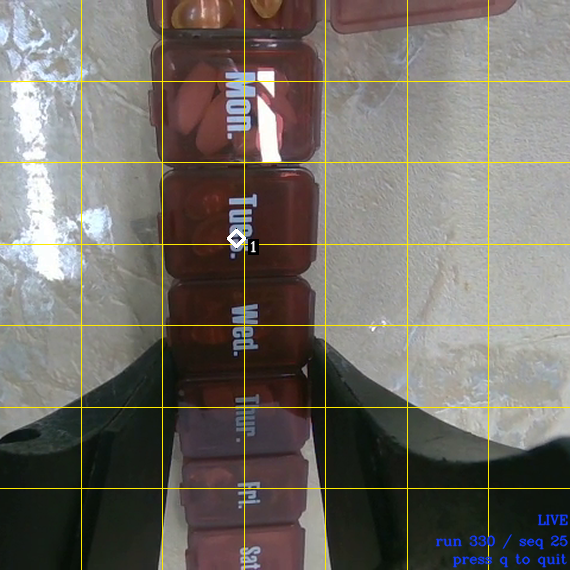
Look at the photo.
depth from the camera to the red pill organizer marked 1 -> It's roughly 11.8 cm from the lens.
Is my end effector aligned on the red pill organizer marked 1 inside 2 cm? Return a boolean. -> False
